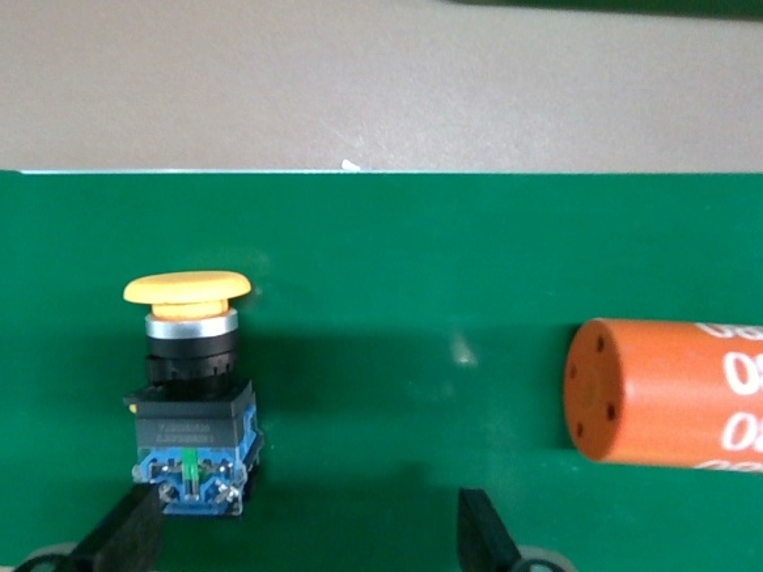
If a person described the yellow button at (196, 295) as being to the left of the cylinder at (660, 393) here, did they make an error?
no
To slip past the yellow button at (196, 295) without contact, should the gripper travel along the right or left part of the frame?
right
If this photo were rotated a quarter turn clockwise, which part would the cylinder at (660, 393) end up in, top or bottom?
bottom
Scanning this photo from top to bottom, which of the yellow button at (196, 295) or the cylinder at (660, 393) do you reach last?
the cylinder
